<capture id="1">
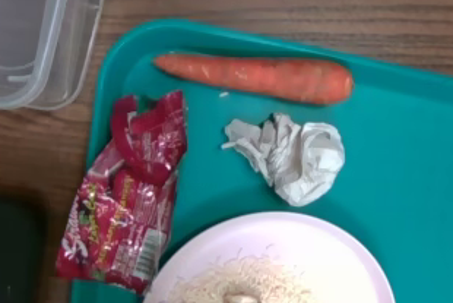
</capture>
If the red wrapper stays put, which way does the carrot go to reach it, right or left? left
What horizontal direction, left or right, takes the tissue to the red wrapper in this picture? left
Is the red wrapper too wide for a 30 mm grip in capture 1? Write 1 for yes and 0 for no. 1
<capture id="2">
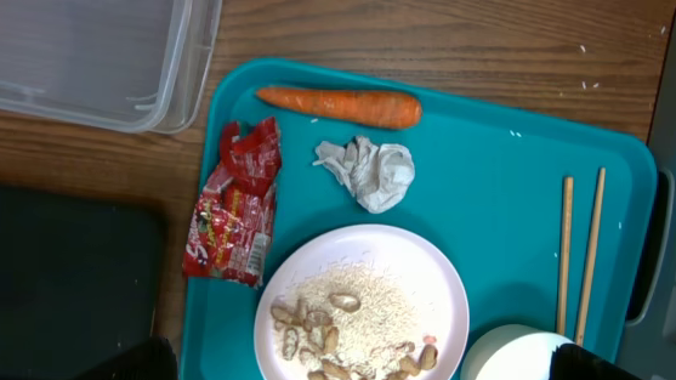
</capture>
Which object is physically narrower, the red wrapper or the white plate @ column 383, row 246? the red wrapper
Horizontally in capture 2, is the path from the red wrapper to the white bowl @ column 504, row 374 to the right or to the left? right
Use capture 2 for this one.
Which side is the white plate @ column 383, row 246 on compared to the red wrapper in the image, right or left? right
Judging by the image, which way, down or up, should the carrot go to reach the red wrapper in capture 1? down
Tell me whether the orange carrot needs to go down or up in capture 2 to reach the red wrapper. down
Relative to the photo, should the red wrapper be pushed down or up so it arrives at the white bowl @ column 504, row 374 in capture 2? down
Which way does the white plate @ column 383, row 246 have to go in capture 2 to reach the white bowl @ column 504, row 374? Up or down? down
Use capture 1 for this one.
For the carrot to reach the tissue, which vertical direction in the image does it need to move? down
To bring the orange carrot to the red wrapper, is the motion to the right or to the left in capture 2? left
